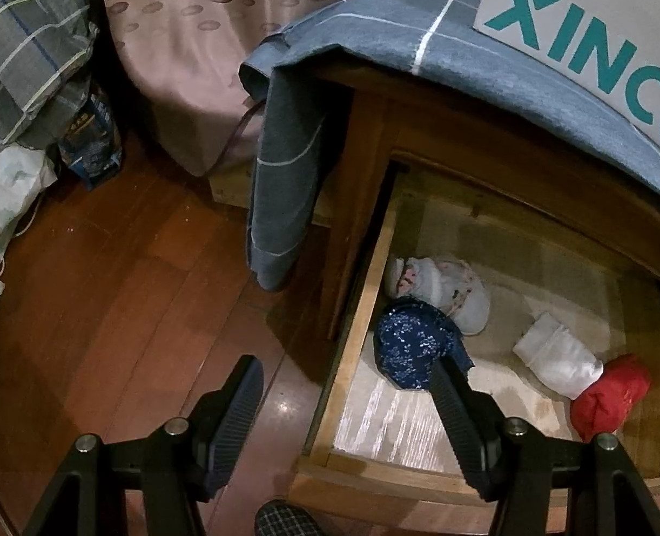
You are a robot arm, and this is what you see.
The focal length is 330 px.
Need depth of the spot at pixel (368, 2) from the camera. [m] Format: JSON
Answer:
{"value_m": 0.125}
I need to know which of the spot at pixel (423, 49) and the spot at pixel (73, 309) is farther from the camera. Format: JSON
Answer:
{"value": "spot at pixel (73, 309)"}
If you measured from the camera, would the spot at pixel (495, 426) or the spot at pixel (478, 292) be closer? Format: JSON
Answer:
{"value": "spot at pixel (495, 426)"}
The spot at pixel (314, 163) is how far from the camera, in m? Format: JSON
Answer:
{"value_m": 0.207}
